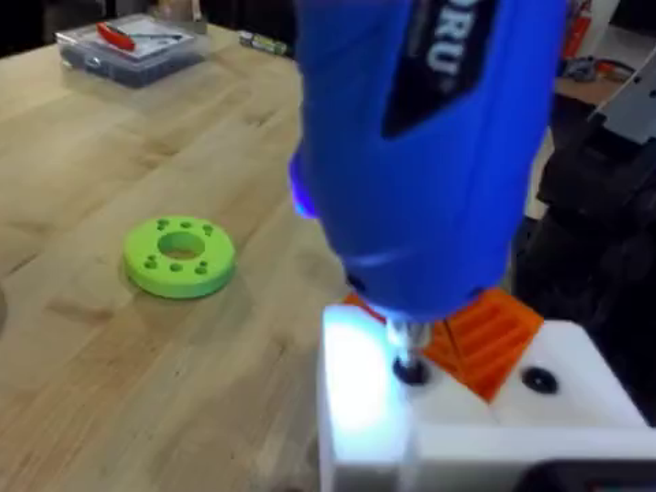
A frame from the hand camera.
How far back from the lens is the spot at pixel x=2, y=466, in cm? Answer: 25.3 cm
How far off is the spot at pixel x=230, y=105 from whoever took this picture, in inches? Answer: 27.3 in
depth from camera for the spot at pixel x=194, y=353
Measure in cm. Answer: 34.0 cm
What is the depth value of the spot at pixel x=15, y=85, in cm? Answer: 60.5 cm
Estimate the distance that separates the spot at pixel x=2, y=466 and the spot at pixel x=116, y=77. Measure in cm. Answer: 55.7 cm
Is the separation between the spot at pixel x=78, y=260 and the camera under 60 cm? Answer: Yes
